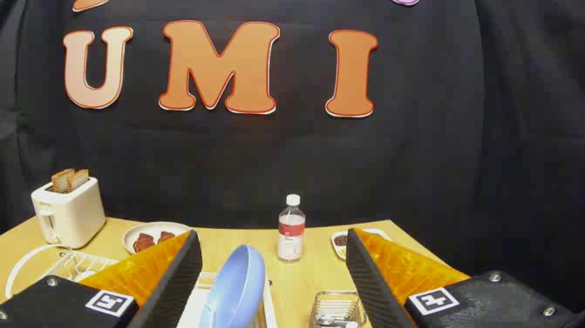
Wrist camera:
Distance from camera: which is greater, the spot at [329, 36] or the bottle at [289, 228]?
The spot at [329, 36].
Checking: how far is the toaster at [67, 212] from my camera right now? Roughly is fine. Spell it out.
Forty-seven centimetres.
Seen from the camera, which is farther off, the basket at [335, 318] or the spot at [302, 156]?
The spot at [302, 156].
